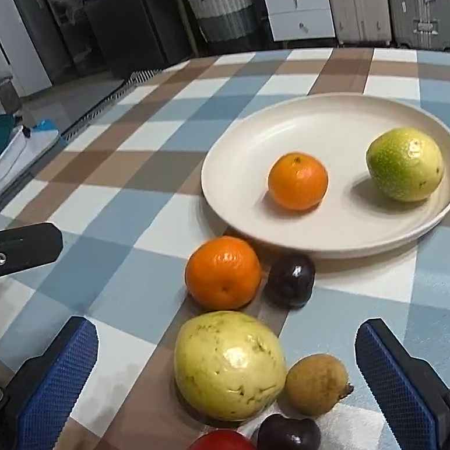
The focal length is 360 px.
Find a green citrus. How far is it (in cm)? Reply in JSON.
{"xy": [404, 163], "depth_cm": 19.5}
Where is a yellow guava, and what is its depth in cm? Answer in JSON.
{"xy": [229, 364], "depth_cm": 13.4}
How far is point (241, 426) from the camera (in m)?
0.155
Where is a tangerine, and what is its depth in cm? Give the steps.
Position in the image: (297, 180)
Opposite edges: (282, 210), (312, 156)
Size in pixels = sqrt((312 - 282)^2 + (210 - 156)^2) = 62 px
True size ≈ 4.1 cm
Depth = focal length * true size / size in pixels = 360 * 4.1 / 62 = 23.8 cm
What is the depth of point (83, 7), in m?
2.045
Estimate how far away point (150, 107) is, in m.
0.479
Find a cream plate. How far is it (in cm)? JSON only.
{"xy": [267, 133], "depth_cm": 31.8}
